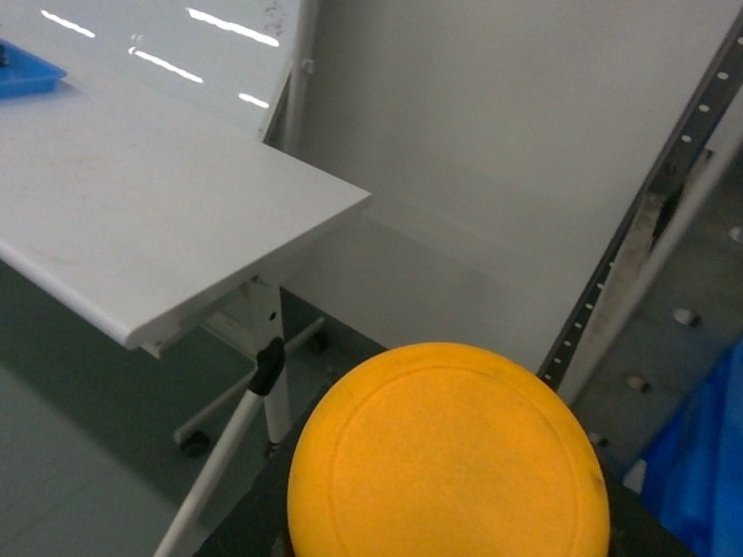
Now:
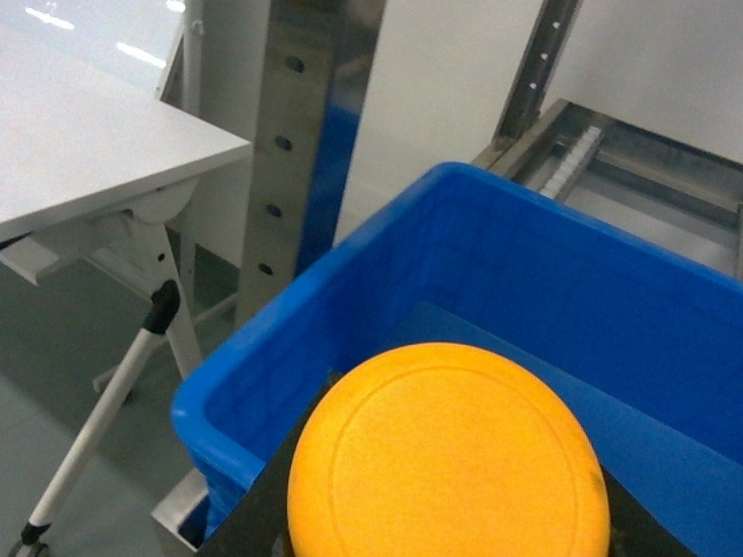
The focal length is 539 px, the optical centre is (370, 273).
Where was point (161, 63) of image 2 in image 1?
[265, 103]
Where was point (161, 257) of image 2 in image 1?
[273, 316]
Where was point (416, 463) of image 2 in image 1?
moved
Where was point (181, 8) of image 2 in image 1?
[290, 46]
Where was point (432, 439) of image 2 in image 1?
moved
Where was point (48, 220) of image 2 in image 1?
[203, 304]
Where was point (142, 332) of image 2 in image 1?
[248, 394]
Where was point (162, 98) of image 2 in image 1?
[265, 140]
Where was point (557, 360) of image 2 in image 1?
out of view
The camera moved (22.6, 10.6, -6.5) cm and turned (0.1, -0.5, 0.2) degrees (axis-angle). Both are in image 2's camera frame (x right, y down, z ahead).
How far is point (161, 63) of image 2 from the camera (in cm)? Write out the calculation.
Match in image 1: (265, 103)
Lens distortion: small
With the camera's turn undone = (265, 103) rotated by (-0.1, 0.5, -0.2) degrees = (269, 105)
Shift in x = 269 - 161 = 108 px
Pixels from centre = 269 - 370 = -101 px
Depth = (focal length * move right - pixels from centre * move ahead) / shift = (539 * 22.6 - (-101) * (-6.5)) / 108 = (12181.4 - 656.5) / 108 = 11524.9 / 108 = 106.7 cm
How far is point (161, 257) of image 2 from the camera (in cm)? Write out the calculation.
Match in image 1: (273, 316)
Lens distortion: small
With the camera's turn undone = (273, 316) rotated by (-0.1, 0.5, -0.2) degrees = (278, 317)
Shift in x = 278 - 161 = 117 px
Pixels from centre = 278 - 370 = -92 px
Depth = (focal length * move right - pixels from centre * move ahead) / shift = (539 * 22.6 - (-92) * (-6.5)) / 117 = (12181.4 - 598) / 117 = 11583.4 / 117 = 99.0 cm
